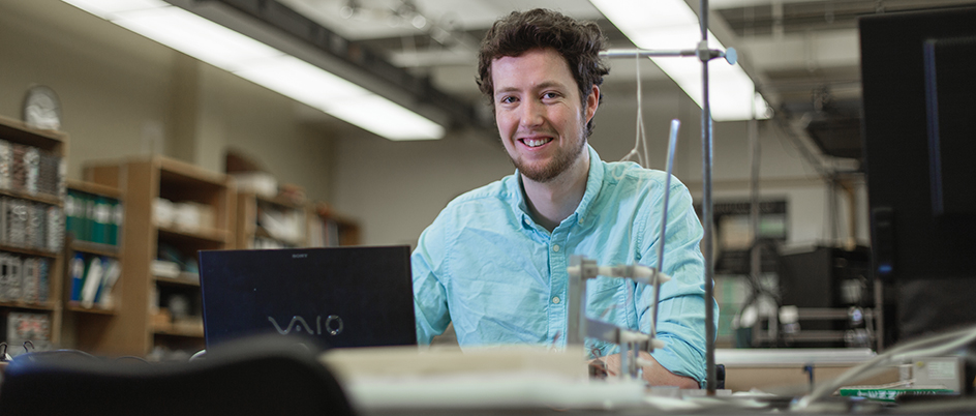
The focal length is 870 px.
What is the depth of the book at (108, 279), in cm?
496.9
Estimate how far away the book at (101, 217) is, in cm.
494.1
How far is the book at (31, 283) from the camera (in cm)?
428.5
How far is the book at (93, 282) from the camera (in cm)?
483.6
